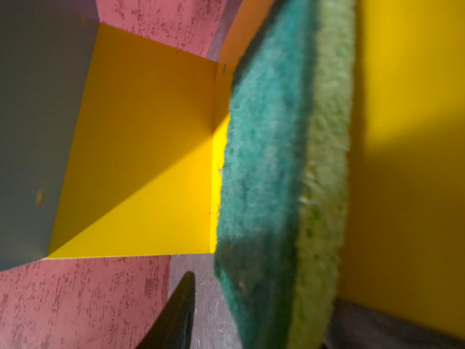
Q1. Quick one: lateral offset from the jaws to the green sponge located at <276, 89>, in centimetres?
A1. Right: 1.9 centimetres.

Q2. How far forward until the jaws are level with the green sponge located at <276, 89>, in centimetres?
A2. 1.4 centimetres.

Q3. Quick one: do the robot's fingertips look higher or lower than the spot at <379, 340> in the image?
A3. Higher.

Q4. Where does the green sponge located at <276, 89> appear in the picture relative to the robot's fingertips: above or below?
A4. Above.

